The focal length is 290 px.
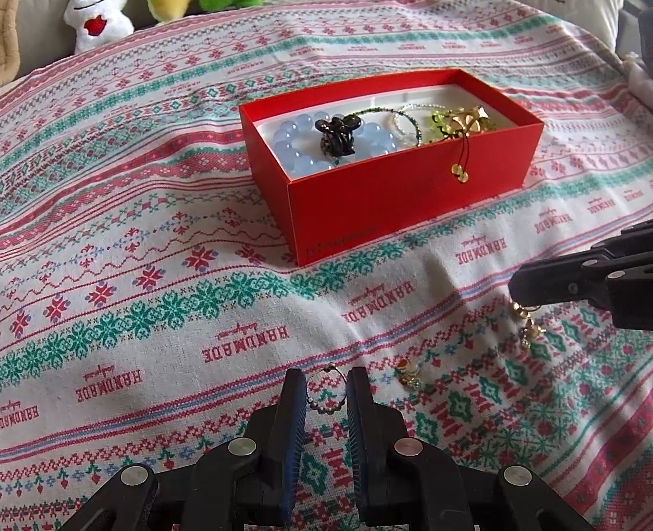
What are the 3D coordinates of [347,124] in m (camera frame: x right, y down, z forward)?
(0.012, -0.081, 0.189)

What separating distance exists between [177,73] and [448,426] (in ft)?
1.39

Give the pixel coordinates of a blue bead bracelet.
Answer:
[291,145]

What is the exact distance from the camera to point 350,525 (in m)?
0.10

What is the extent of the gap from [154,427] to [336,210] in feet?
0.44

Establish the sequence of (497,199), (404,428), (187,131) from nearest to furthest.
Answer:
(404,428) < (497,199) < (187,131)

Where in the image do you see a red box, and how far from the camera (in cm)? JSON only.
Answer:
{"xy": [406, 200], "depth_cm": 18.9}

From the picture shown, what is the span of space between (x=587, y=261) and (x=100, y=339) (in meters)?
0.23

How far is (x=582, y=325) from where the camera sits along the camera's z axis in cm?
16.0

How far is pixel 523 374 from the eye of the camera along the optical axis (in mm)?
145

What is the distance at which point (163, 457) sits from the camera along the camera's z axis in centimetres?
12.4

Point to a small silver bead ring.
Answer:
(327, 393)

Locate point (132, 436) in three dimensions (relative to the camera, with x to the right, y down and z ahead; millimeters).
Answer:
(-89, 77, 127)

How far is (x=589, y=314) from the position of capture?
164mm

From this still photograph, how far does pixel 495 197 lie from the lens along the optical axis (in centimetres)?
22.0

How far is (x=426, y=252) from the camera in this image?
187 mm

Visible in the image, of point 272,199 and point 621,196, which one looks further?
point 621,196

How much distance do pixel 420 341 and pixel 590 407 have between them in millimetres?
99

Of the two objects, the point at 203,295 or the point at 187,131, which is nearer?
the point at 203,295

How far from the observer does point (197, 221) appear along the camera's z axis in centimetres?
19.0
